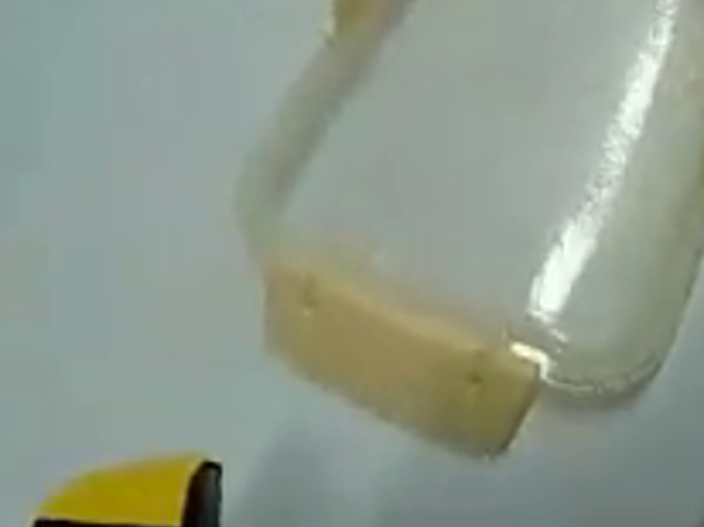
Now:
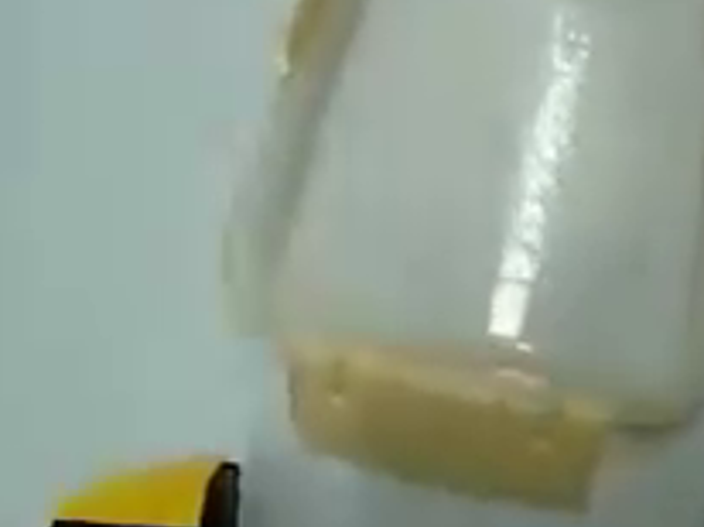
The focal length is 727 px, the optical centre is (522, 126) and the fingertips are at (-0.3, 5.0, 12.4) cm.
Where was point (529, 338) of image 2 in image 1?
[488, 291]
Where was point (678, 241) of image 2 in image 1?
[646, 234]
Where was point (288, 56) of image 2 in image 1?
[336, 23]
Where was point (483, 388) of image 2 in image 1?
[433, 323]
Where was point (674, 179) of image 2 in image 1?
[659, 186]
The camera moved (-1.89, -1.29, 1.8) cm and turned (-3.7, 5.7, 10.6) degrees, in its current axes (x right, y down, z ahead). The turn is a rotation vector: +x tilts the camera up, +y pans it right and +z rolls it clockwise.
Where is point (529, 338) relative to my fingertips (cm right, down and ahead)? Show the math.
Match in image 1: (488, 291)
Lens distortion: small
Without the rotation = (488, 291) rotated by (3.7, -5.7, -10.6) degrees = (443, 254)
Disparity in x = 443 - 529 = -86 px
Pixels from centre = 443 - 522 = -79 px
Depth = (focal length × move right - pixels from centre × move ahead) / disparity = (727 × (-1.89) - (-79) × 1.8) / (-86) = (-1374.03 - (-142.2)) / (-86) = -1231.83 / (-86) = 14.3 cm
Right of the camera = (x - centre x) × depth / focal length = (529 - 522) × 14.3 / 727 = 0.1 cm
Down from the camera = (y - centre y) × depth / focal length = (338 - 126) × 14.3 / 727 = 4.2 cm
Offset = (right, down, depth) - fingertips = (0.1, 4.2, 14.3) - (-0.3, 5.0, 12.4) = (0.4, -0.8, 1.9) cm
Between the fingers? no
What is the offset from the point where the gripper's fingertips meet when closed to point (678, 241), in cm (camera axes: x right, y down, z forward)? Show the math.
Match in image 1: (646, 234)
Lens distortion: small
Without the rotation = (646, 234) rotated by (3.7, -5.7, -10.6) degrees = (585, 168)
Disparity in x = 585 - 678 = -93 px
Pixels from centre = 585 - 522 = 63 px
Depth = (focal length × move right - pixels from centre × move ahead) / disparity = (727 × (-1.89) - 63 × 1.8) / (-93) = (-1374.03 - 113.4) / (-93) = -1487.43 / (-93) = 16.0 cm
Right of the camera = (x - centre x) × depth / focal length = (678 - 522) × 16.0 / 727 = 3.4 cm
Down from the camera = (y - centre y) × depth / focal length = (241 - 126) × 16.0 / 727 = 2.5 cm
Offset = (right, down, depth) - fingertips = (3.4, 2.5, 16.0) - (-0.3, 5.0, 12.4) = (3.7, -2.5, 3.6) cm
Between the fingers? no
